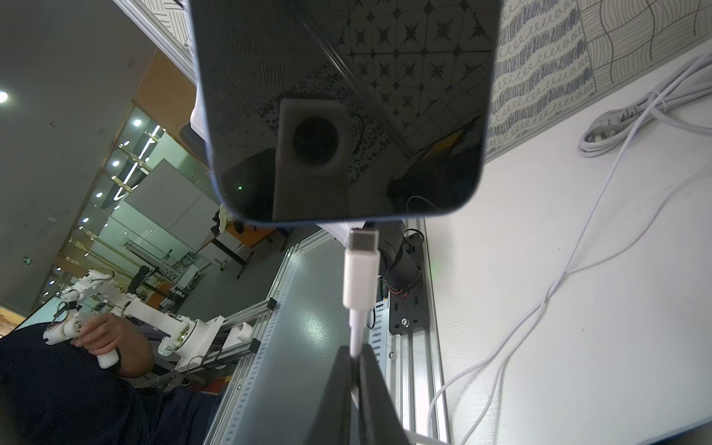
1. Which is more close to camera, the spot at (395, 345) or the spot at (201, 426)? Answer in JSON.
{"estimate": "spot at (395, 345)"}
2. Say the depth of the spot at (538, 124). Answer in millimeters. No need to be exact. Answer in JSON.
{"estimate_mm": 574}
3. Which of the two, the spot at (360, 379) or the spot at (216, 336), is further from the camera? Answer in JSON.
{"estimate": "spot at (216, 336)"}
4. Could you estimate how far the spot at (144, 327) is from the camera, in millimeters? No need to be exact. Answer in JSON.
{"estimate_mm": 812}
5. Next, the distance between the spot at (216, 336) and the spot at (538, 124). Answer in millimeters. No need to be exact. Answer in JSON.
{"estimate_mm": 1106}
